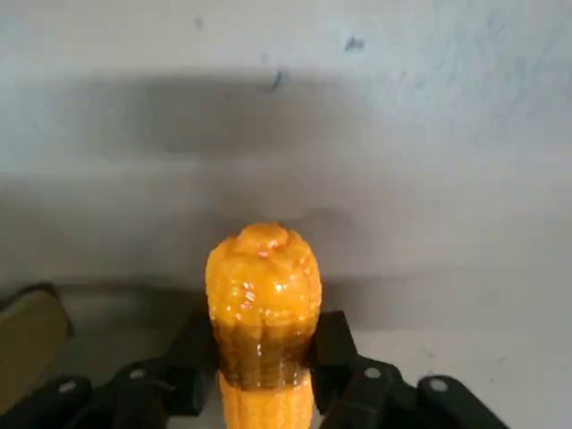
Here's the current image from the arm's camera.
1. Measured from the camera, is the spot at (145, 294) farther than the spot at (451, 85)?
yep
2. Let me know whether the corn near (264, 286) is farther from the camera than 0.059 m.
yep
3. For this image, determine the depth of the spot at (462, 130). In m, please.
approximately 0.14 m
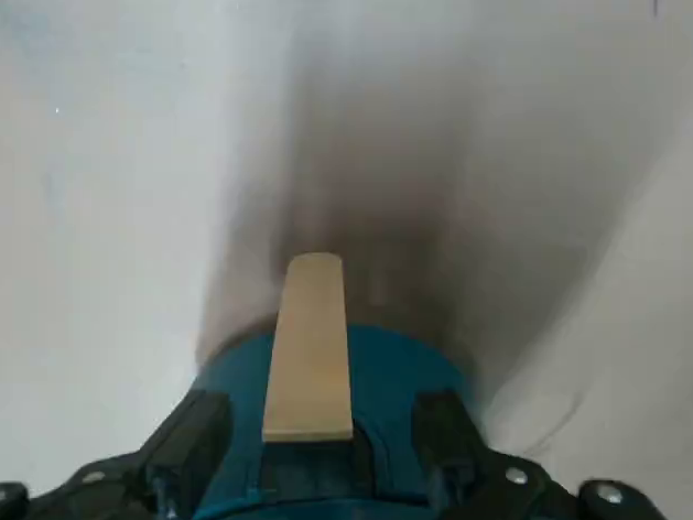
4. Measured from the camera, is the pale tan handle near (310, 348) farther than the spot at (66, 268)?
nope
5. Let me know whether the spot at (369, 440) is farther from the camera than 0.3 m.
nope
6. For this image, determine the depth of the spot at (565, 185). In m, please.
approximately 0.26 m
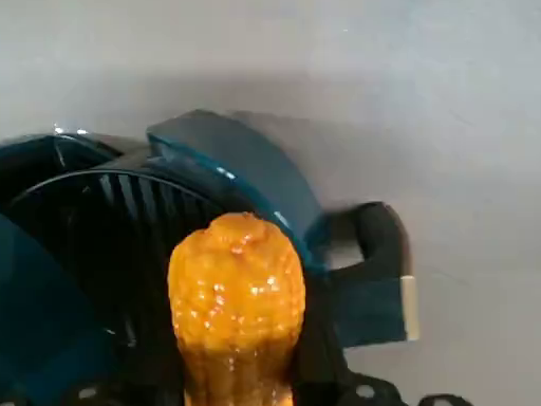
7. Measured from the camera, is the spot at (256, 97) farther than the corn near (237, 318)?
yep
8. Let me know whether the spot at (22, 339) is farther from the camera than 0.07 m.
yep
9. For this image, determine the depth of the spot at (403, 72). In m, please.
approximately 0.27 m
